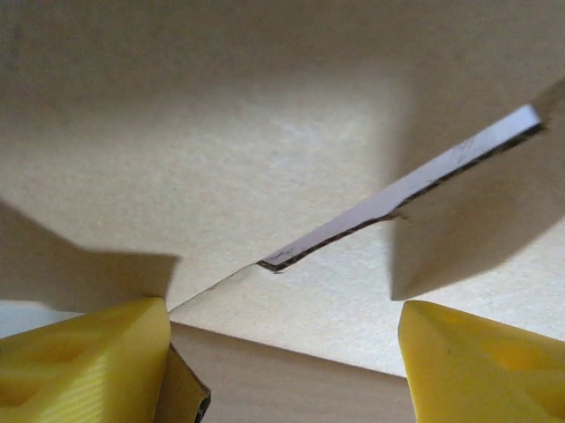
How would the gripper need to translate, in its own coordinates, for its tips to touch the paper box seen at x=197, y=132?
Left 15 millimetres, up 56 millimetres and back 12 millimetres
